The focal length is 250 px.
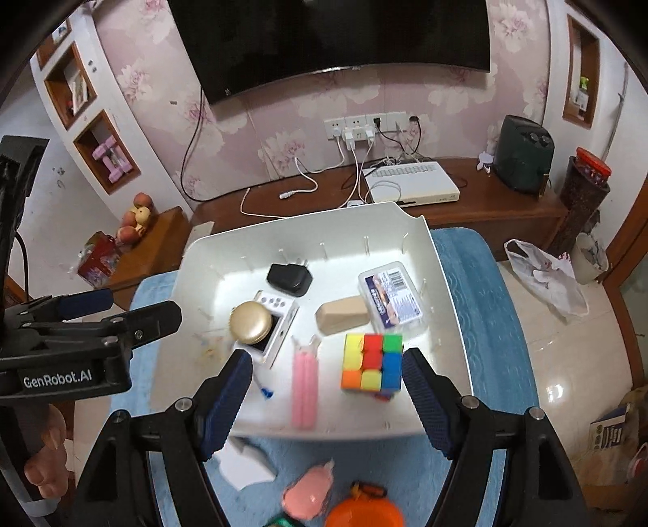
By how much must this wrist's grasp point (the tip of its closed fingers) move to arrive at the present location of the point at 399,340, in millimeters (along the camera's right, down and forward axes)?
(65, 13, 90)

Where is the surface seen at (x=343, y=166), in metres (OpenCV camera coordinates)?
(0.066, -0.520, 1.000)

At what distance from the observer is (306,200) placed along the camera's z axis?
907 mm

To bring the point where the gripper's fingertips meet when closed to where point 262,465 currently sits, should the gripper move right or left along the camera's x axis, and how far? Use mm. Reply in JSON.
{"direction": "left", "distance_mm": 68}

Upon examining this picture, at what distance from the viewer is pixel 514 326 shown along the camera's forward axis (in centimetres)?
24.5

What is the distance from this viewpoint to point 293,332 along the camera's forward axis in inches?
11.98

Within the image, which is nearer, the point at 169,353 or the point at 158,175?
the point at 169,353

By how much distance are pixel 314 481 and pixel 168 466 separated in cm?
21.3

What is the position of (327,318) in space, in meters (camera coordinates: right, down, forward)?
(-0.001, 0.035, 0.265)

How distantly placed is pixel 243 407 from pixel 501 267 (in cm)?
121.5

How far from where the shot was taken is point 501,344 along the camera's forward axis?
0.24m

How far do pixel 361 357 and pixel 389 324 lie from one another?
0.05 metres

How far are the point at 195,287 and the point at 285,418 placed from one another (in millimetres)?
209

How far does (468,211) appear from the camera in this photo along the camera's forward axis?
2.435 feet

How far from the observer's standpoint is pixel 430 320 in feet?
0.86

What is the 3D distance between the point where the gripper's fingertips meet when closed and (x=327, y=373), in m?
0.15

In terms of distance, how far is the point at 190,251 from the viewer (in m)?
0.30

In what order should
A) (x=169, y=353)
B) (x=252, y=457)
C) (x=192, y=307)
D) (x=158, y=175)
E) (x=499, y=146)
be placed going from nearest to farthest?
(x=252, y=457) < (x=169, y=353) < (x=192, y=307) < (x=499, y=146) < (x=158, y=175)

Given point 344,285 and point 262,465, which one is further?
point 344,285

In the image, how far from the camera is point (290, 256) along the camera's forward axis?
344 mm

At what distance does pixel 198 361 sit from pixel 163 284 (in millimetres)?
211

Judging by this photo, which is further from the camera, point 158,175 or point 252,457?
point 158,175

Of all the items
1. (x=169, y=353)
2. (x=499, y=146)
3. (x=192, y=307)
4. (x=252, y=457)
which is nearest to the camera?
(x=252, y=457)

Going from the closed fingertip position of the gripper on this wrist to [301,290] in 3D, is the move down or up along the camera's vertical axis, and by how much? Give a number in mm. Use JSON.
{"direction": "up", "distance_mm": 31}

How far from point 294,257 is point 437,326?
0.689 feet

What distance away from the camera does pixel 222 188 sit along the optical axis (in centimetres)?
104.8

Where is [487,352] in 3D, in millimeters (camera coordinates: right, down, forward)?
(185, 77, 240)
